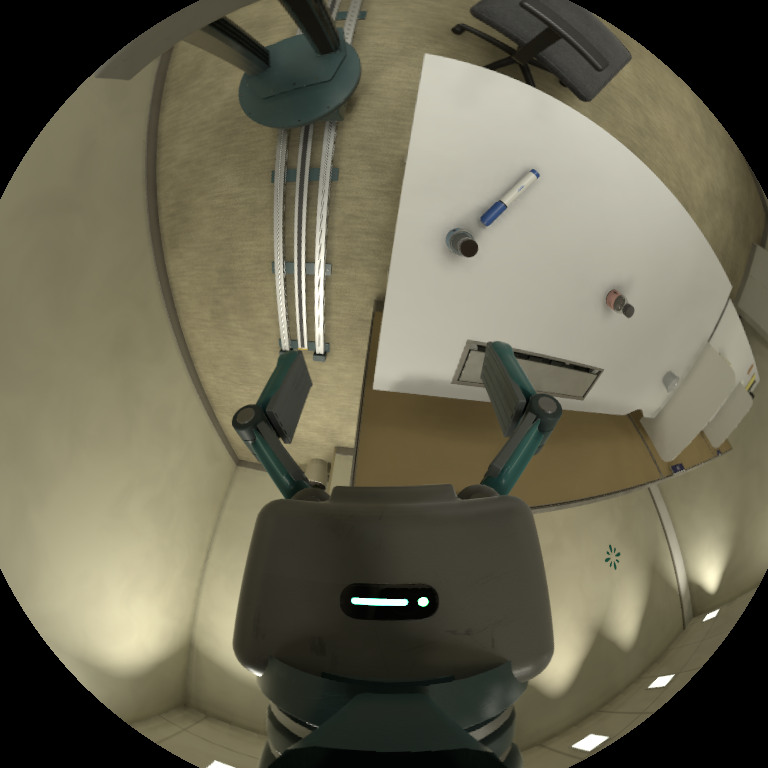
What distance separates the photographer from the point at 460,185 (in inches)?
11.65

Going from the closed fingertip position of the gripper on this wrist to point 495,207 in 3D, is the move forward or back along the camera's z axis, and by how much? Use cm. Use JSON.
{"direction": "forward", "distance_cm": 16.6}

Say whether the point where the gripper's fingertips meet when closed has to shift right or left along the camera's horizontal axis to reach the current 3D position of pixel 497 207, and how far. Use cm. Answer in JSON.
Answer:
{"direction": "right", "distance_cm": 16.7}

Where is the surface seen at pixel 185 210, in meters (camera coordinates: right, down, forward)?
(-1.011, -0.883, 0.812)

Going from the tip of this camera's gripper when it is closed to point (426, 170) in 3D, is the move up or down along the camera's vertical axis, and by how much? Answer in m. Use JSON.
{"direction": "up", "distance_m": 0.304}

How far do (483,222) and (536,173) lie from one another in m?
0.131

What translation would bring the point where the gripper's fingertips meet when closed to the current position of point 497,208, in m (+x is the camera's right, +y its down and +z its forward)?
(0.167, -0.256, 0.165)

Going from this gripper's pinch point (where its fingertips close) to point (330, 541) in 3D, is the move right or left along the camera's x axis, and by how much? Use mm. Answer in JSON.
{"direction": "left", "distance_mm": 17}

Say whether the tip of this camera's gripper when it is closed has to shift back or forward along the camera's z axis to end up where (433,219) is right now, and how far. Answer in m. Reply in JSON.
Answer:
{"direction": "forward", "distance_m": 0.202}

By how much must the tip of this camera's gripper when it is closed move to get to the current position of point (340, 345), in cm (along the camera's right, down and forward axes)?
(-24.4, -19.9, 124.7)

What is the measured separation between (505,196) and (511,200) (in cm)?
1.1

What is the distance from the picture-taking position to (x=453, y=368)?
533mm

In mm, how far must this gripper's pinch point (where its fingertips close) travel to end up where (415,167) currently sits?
343

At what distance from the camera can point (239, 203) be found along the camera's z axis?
2.773 ft

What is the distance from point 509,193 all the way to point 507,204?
0.020 metres

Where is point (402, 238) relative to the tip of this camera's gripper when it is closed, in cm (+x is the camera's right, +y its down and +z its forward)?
(2.4, -21.9, 22.6)

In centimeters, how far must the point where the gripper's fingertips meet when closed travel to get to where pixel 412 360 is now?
39.2

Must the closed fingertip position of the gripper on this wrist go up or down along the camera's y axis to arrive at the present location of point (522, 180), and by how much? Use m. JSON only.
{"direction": "up", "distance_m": 0.300}

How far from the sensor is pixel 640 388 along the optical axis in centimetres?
55.0

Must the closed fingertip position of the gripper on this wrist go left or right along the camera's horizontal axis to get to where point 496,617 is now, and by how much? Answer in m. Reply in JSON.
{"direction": "right", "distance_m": 0.016}
